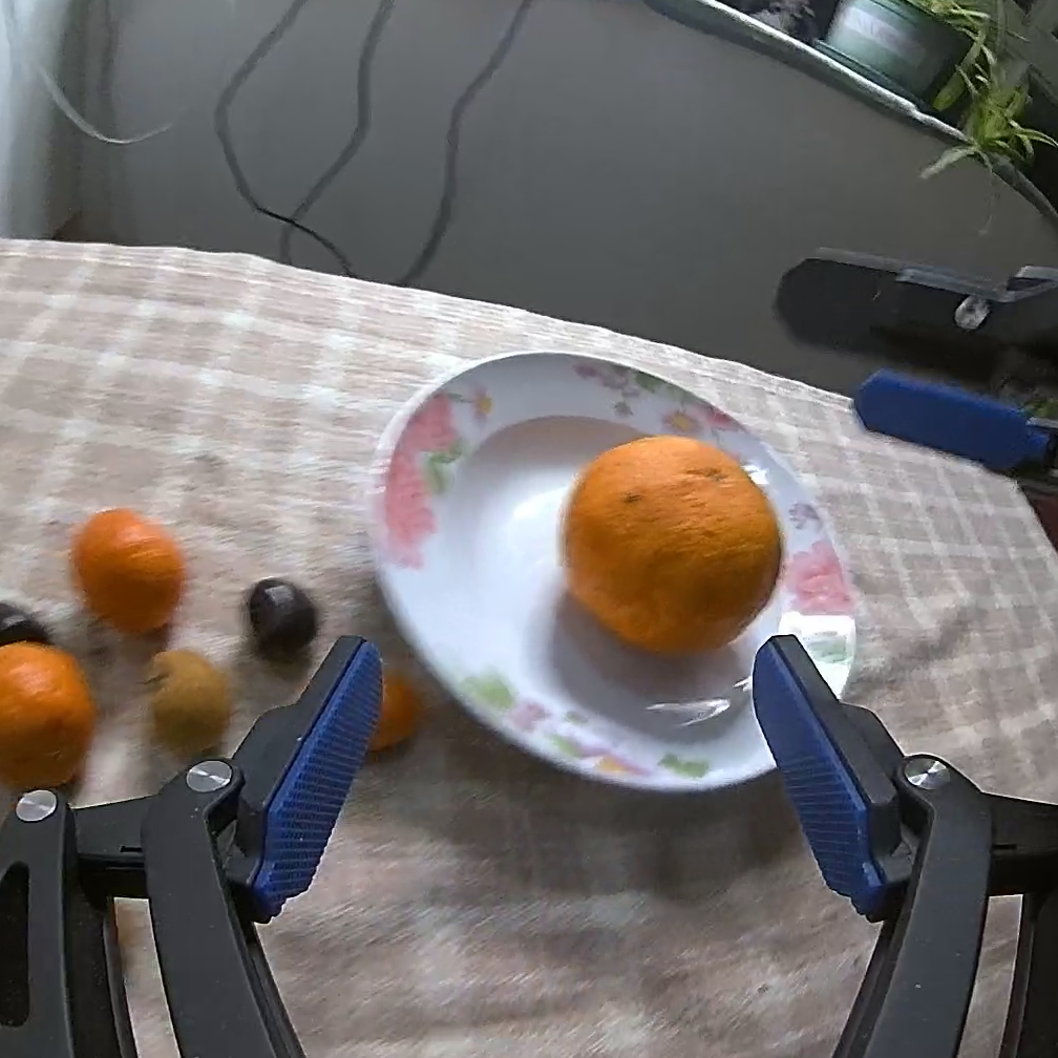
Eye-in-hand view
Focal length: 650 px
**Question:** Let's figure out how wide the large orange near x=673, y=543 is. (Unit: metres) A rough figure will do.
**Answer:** Approximately 0.07 metres

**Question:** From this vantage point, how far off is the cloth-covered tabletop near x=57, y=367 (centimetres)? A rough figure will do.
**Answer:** Approximately 20 centimetres

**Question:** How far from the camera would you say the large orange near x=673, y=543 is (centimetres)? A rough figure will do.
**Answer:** Approximately 18 centimetres

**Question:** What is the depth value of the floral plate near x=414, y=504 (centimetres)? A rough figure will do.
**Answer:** Approximately 20 centimetres

